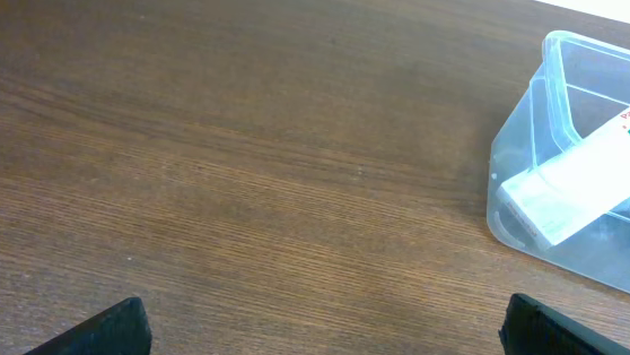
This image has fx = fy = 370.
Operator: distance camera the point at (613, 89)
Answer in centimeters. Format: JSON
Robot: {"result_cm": 25.0}
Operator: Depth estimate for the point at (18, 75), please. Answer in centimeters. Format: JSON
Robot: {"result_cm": 29.2}
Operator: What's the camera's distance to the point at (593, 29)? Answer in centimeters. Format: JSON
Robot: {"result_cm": 49.4}
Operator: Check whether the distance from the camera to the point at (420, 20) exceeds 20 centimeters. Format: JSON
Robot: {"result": true}
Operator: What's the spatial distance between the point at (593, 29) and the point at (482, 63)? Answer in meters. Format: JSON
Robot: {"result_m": 0.237}
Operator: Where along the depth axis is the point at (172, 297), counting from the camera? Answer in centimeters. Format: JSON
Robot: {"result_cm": 20.3}
